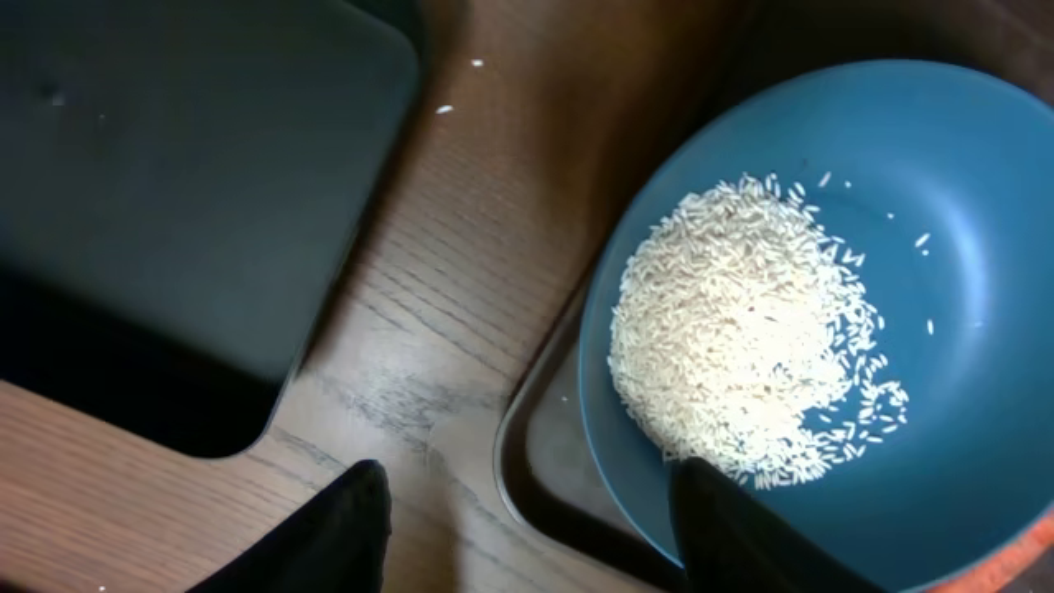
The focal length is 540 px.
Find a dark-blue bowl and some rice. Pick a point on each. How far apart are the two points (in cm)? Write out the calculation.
Dark-blue bowl: at (919, 130), depth ≈ 19.7 cm
Rice: at (741, 310), depth ≈ 22.2 cm
Gap in the image plane ≈ 8.8 cm
Depth gap = 22.2 - 19.7 = 2.5 cm
Straight-line distance = √(gap in the image plane² + depth gap²) = √(8.8² + 2.5²) = 9.1 cm
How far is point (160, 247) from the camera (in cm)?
21.8
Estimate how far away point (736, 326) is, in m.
0.224
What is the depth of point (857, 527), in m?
0.231
